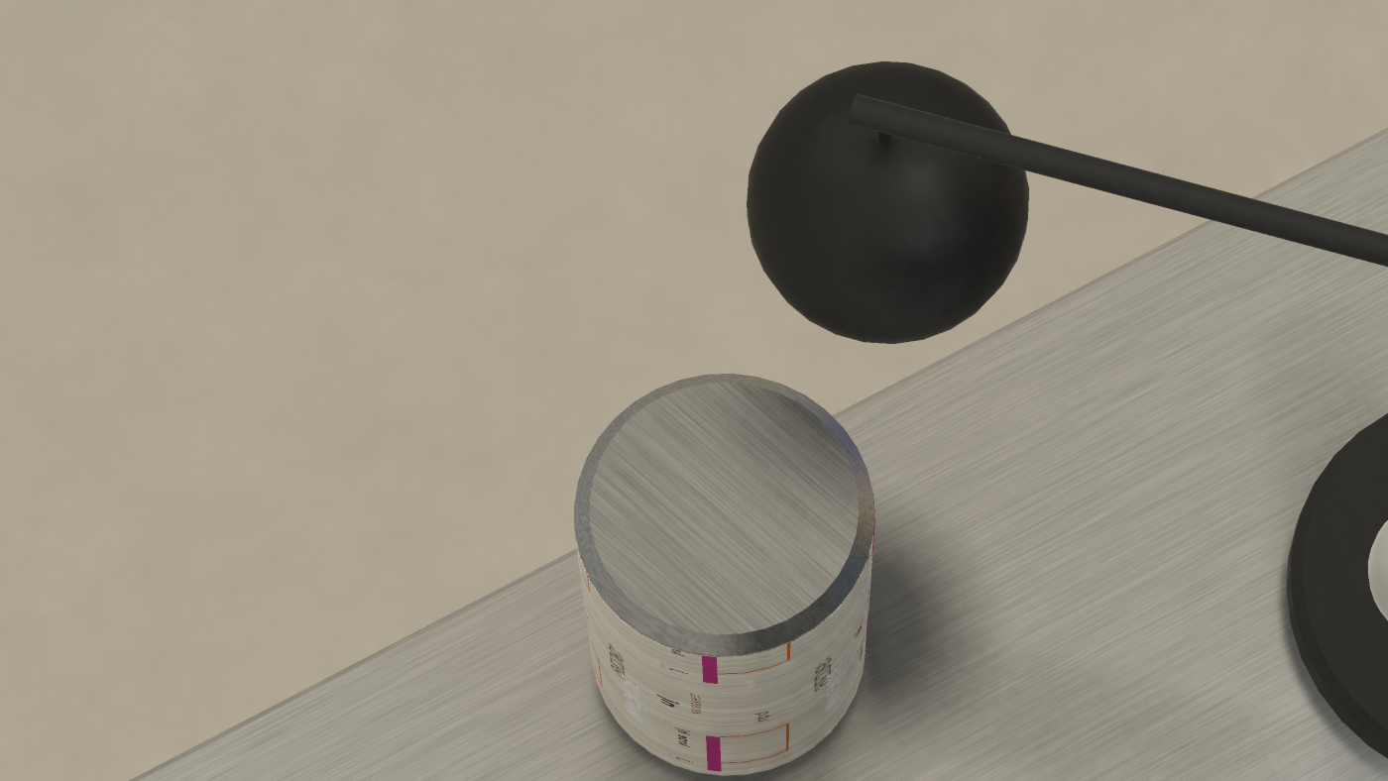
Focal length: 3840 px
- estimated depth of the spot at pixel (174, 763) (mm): 1032
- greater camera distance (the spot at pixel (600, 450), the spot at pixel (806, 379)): spot at pixel (806, 379)
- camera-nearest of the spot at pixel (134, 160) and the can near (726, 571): can near (726, 571)
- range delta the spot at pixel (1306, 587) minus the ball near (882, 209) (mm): 147
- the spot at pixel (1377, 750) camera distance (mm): 1023
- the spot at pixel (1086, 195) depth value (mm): 1886
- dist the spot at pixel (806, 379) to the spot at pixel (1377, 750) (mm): 845
